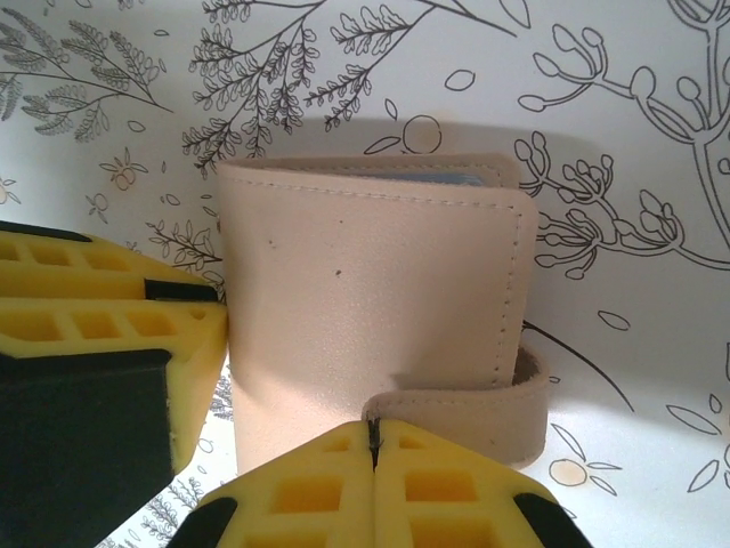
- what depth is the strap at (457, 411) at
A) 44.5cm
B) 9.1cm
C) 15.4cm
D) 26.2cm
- B) 9.1cm
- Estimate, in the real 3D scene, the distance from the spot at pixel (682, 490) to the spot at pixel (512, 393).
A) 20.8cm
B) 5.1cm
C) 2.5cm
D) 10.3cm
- B) 5.1cm
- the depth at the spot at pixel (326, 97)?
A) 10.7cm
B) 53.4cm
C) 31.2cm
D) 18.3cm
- A) 10.7cm
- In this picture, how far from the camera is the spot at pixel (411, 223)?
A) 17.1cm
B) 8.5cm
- B) 8.5cm
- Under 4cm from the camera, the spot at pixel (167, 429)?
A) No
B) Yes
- A) No
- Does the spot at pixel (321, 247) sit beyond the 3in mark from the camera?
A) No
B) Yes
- B) Yes
